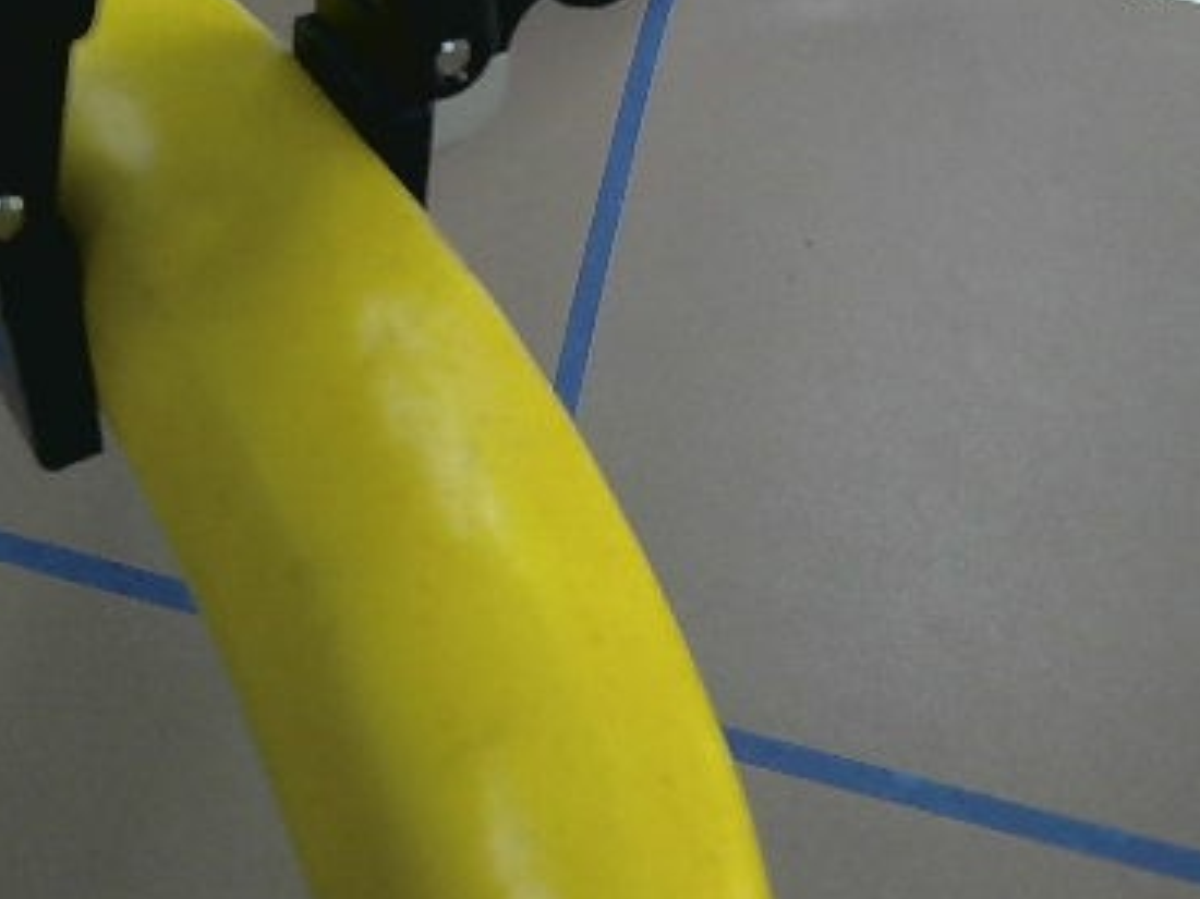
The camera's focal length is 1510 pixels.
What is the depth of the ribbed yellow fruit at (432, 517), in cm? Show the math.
Real span ≈ 4.2 cm
Endpoints: (204, 609), (589, 454)
Span in pixels = √((589 - 204)² + (609 - 454)²) = 415 px
Depth = focal length × real span / span in pixels = 1510 × 4.2 / 415 = 15.3 cm
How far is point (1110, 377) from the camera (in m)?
0.558
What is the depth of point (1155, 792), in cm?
46.5
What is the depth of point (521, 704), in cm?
13.4
